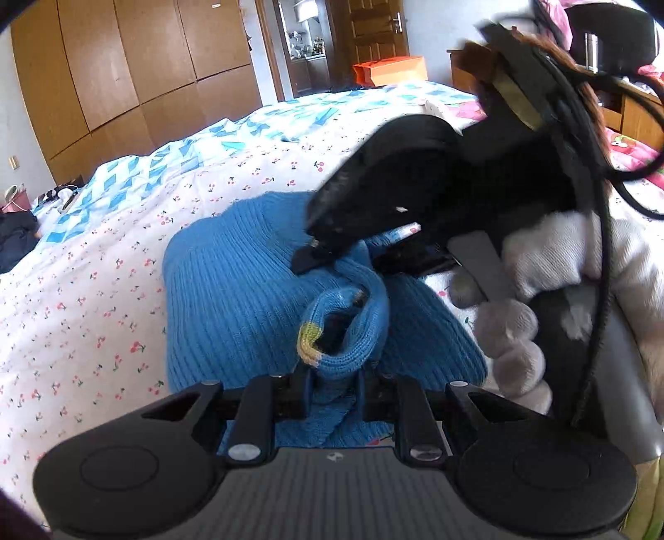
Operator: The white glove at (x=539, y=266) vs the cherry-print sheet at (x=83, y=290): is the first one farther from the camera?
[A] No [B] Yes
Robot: A
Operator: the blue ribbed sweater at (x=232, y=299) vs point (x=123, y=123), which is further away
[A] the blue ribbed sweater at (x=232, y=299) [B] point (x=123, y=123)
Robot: B
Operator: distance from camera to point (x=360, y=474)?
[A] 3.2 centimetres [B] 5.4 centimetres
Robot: B
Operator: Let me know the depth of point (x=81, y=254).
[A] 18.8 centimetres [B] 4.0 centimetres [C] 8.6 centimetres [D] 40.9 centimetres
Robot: D
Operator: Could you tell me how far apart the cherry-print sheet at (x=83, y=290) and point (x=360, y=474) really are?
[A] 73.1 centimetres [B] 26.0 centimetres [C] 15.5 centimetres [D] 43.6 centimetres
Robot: D
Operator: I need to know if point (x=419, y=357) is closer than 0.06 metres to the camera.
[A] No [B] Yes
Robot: A
